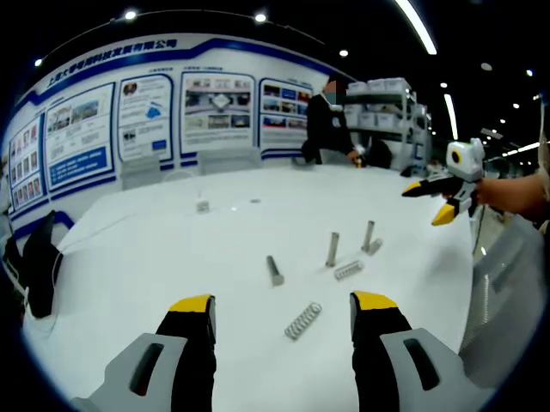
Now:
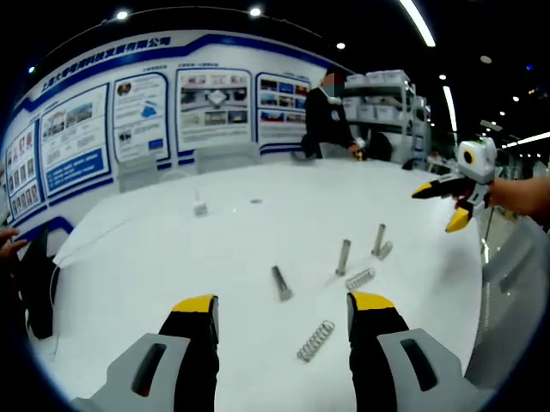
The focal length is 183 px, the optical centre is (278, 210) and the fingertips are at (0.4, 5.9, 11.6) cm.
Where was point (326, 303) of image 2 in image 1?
[315, 288]
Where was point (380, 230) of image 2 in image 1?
[369, 227]
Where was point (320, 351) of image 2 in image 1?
[308, 331]
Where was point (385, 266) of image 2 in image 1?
[374, 261]
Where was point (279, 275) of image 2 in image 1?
[273, 263]
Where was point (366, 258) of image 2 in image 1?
[356, 253]
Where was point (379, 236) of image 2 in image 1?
[368, 232]
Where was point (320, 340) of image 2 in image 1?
[307, 320]
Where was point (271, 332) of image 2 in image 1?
[262, 312]
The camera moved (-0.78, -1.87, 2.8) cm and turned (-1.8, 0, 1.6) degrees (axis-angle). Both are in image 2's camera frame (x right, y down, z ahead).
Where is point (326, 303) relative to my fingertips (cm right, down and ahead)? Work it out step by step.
Same point in image 1: (315, 288)
Lens distortion: too large to triangulate
Depth by eye ≈ 20.5 cm
Right of the camera ≈ 6.0 cm
Down from the camera ≈ 11.8 cm
Offset = (right, down, depth) − fingertips = (6.0, 11.8, 20.5) − (0.4, 5.9, 11.6) = (5.6, 5.9, 8.9) cm
Is that point where the fingertips would close? no
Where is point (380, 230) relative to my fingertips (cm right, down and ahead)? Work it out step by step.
Same point in image 1: (369, 227)
Lens distortion: too large to triangulate
Depth by eye ≈ 27.0 cm
Right of the camera ≈ 16.9 cm
Down from the camera ≈ 3.4 cm
Offset = (right, down, depth) − fingertips = (16.9, 3.4, 27.0) − (0.4, 5.9, 11.6) = (16.5, -2.5, 15.4) cm
Is that point where the fingertips would close? no
